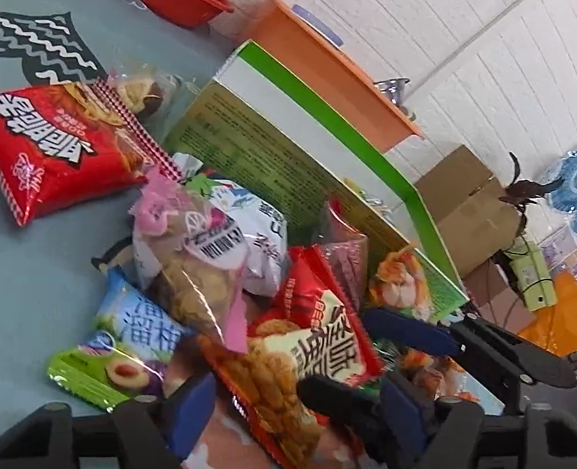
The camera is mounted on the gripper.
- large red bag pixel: (55, 140)
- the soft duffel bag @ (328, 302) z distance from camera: not visible
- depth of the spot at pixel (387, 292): 25 cm
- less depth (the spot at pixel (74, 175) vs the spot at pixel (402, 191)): the spot at pixel (74, 175)
